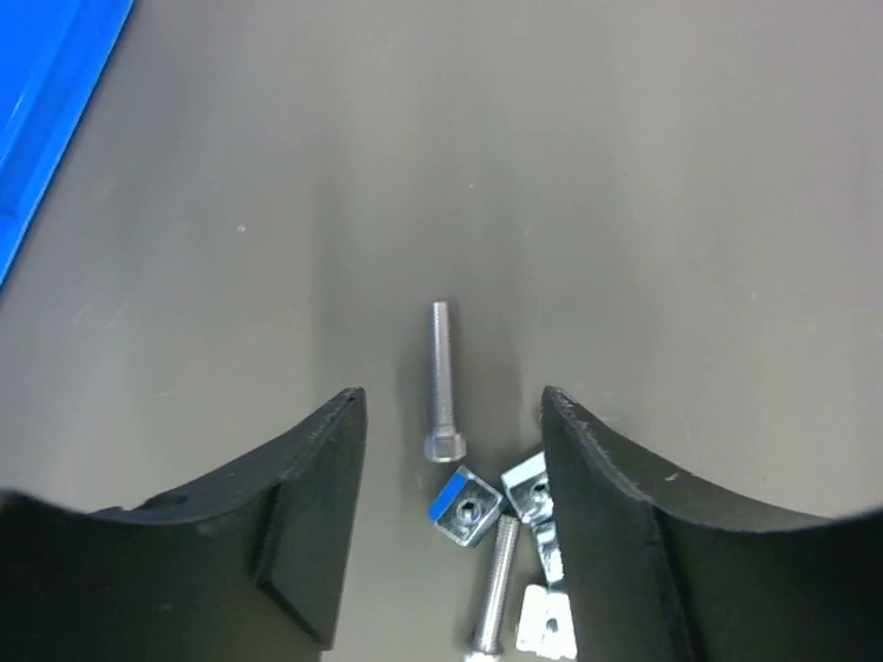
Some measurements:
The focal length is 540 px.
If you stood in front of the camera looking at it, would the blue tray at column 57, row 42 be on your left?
No.
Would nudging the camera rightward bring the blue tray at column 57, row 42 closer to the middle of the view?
No.
